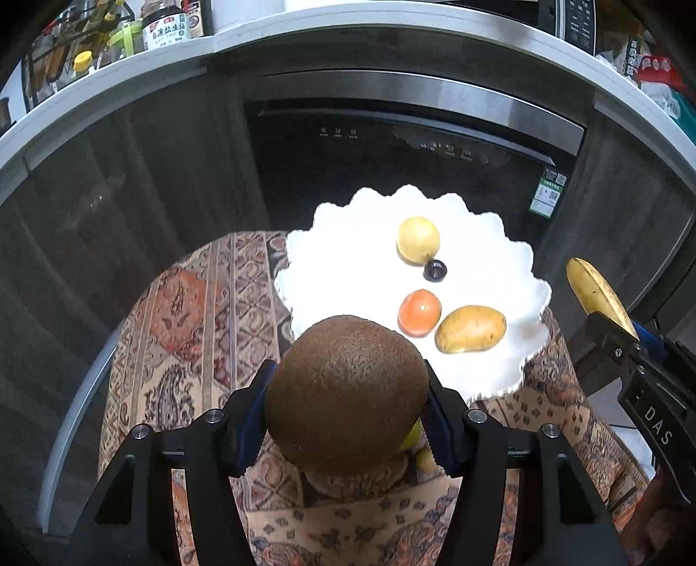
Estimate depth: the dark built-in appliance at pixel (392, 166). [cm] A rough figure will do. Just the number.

41

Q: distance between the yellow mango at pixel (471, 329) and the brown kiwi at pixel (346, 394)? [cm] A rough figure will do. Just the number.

20

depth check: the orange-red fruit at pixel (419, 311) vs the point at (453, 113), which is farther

point at (453, 113)

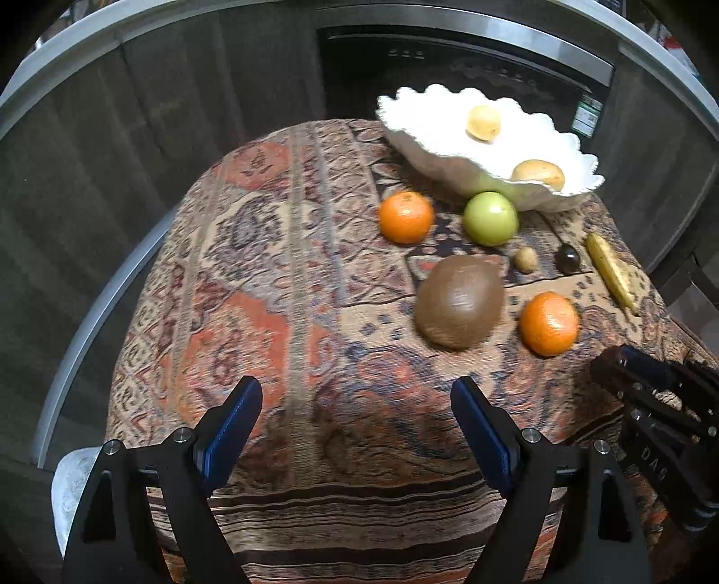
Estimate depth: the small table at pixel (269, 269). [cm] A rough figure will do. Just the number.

22

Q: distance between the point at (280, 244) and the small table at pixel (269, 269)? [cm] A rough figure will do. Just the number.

3

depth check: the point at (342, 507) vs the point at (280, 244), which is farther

point at (280, 244)

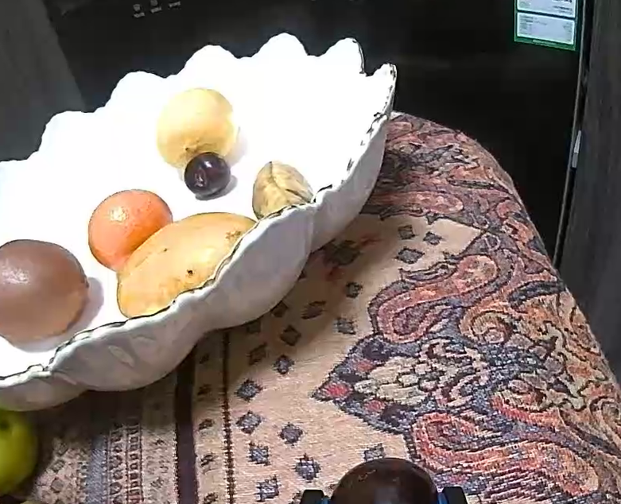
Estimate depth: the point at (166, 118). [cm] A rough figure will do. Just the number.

30

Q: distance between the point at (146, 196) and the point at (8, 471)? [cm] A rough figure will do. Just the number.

14

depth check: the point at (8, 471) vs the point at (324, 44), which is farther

point at (324, 44)

